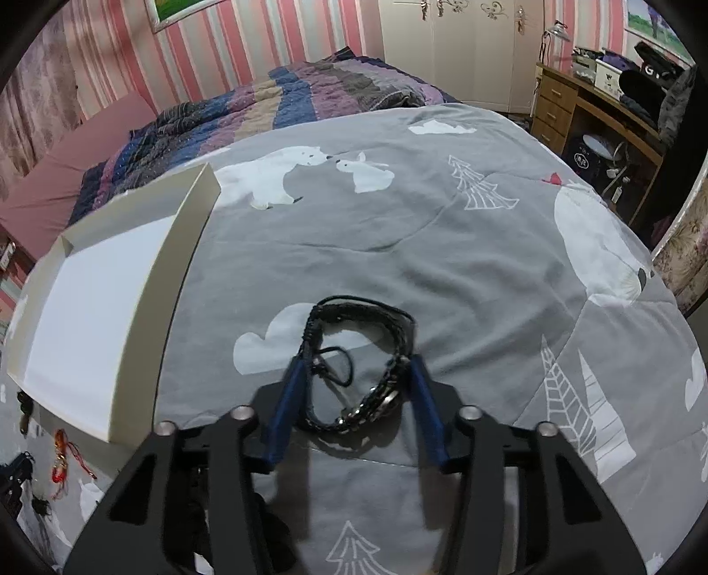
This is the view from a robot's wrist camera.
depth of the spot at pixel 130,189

Close to 81.6 cm.

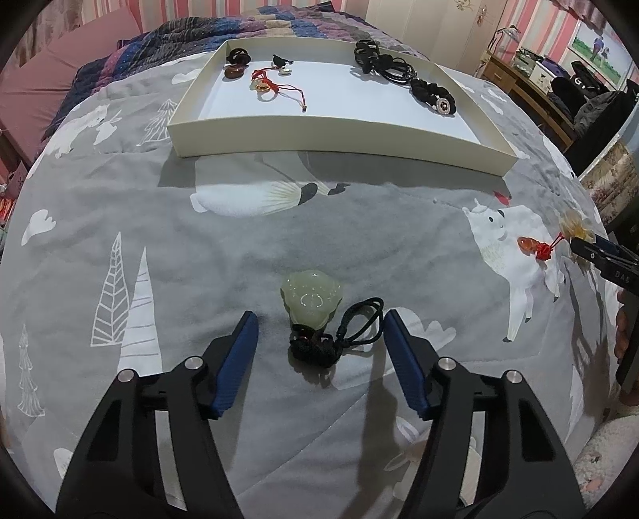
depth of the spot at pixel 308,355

Close to 11.4 cm.

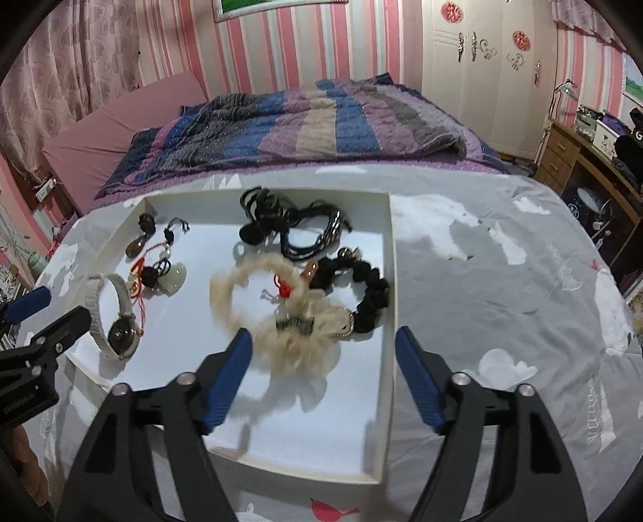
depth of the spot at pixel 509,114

Close to 151.9 cm.

